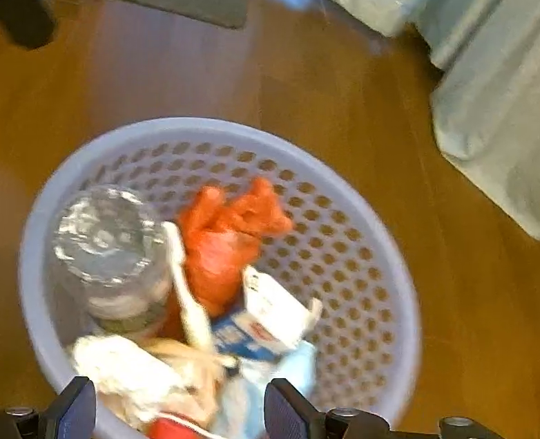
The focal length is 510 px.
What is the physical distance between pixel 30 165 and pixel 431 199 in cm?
50.1

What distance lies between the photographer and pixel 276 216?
1.098 ft

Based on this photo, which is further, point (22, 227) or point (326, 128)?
point (326, 128)

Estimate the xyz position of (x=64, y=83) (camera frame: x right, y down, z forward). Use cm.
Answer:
(-24.4, -17.3, 58.9)

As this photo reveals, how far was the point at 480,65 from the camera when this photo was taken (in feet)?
2.587

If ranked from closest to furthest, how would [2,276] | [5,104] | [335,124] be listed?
1. [2,276]
2. [5,104]
3. [335,124]

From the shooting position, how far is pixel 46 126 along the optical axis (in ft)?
1.749

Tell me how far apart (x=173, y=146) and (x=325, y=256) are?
5.28 inches

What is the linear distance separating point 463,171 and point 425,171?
9.6 centimetres

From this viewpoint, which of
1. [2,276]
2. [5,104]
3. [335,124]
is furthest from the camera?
[335,124]

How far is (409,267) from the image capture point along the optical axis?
587 mm

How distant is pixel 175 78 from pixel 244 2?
299 millimetres

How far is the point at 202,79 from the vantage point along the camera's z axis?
2.222 feet

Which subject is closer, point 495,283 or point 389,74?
point 495,283

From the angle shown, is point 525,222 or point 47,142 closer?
point 47,142

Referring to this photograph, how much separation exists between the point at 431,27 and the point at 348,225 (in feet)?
2.475

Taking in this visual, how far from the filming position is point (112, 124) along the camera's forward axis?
22.36 inches

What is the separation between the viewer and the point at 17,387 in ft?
1.153

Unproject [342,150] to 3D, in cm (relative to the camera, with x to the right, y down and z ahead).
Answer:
(9.7, -9.1, 68.0)

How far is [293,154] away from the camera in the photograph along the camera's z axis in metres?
0.346

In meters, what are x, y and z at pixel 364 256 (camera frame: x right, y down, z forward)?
(0.066, 0.024, 0.356)

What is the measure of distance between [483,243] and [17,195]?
577 mm

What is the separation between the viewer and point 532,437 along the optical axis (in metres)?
0.502
